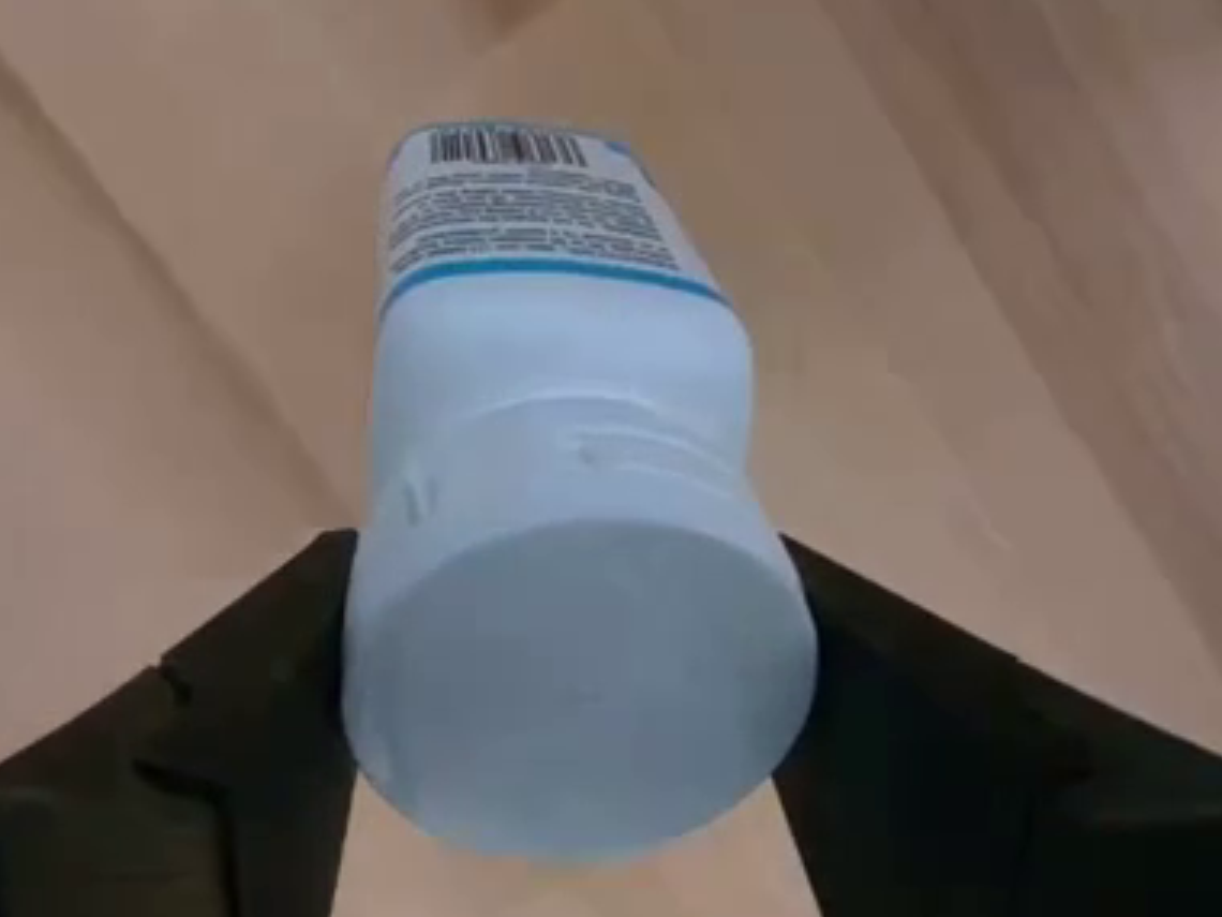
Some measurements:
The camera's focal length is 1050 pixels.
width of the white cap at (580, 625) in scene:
3.6 centimetres.
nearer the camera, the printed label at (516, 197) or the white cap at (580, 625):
The white cap.
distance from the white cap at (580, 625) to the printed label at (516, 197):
5.5 centimetres.
